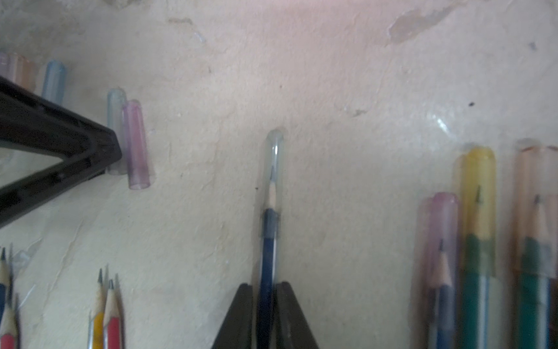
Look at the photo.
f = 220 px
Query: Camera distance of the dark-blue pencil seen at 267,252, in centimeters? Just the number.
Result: 10.0
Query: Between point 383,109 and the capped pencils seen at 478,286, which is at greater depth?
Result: point 383,109
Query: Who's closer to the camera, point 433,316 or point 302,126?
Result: point 433,316
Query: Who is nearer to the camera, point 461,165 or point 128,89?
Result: point 461,165
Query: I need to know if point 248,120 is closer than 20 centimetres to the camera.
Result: yes
